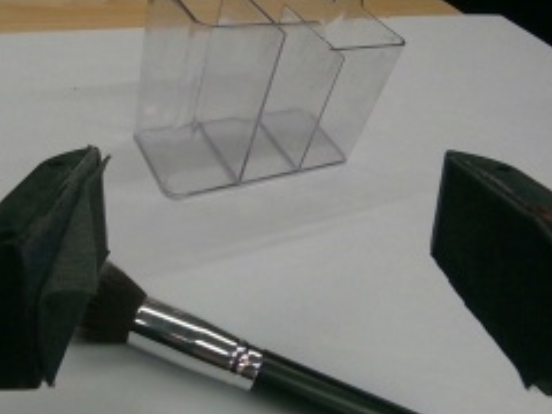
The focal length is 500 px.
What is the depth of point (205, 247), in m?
0.24
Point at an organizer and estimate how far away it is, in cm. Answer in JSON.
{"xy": [270, 54], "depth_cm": 22.4}
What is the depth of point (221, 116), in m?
0.24
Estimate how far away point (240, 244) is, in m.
0.25
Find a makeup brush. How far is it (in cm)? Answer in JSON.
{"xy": [127, 318], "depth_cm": 19.2}
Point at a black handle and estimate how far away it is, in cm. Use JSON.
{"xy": [286, 378], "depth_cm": 18.8}
